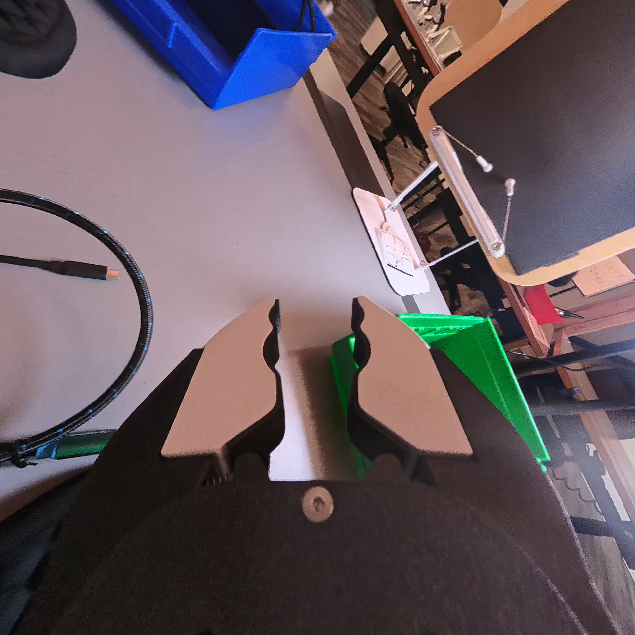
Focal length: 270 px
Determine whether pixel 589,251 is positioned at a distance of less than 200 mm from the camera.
No
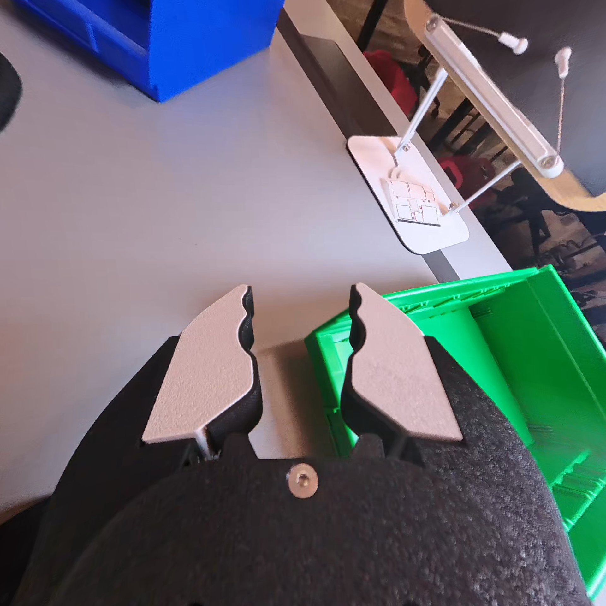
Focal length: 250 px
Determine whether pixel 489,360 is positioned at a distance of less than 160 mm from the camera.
No
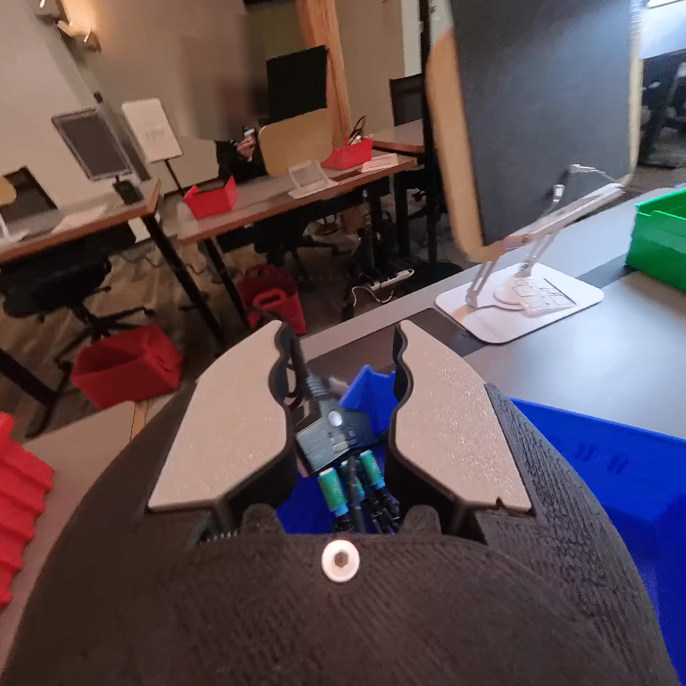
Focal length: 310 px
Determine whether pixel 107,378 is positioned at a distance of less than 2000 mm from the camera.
Yes
